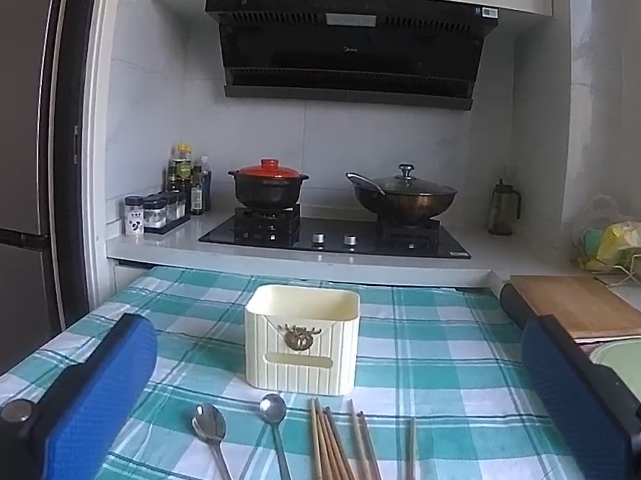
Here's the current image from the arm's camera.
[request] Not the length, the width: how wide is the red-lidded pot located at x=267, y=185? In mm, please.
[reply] 162 millimeters
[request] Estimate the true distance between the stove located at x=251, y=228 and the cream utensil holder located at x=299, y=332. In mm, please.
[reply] 760 millimeters
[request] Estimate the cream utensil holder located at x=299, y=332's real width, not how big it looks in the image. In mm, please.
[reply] 156 millimeters
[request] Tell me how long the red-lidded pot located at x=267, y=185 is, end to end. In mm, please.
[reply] 228 millimeters
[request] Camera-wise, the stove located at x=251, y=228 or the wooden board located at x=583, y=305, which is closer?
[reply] the wooden board
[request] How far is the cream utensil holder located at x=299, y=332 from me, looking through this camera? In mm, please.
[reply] 575 millimeters
